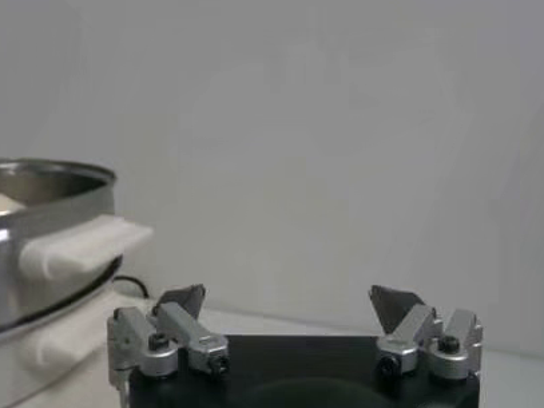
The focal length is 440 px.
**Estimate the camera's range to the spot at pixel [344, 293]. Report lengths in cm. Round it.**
57cm

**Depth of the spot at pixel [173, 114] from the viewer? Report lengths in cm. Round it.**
59cm

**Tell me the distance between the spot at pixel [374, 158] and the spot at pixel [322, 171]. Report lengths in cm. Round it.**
7cm

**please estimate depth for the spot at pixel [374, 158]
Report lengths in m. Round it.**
0.52m

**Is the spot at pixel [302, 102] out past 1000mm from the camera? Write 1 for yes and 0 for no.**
0

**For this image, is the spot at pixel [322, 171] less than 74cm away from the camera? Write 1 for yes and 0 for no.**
1

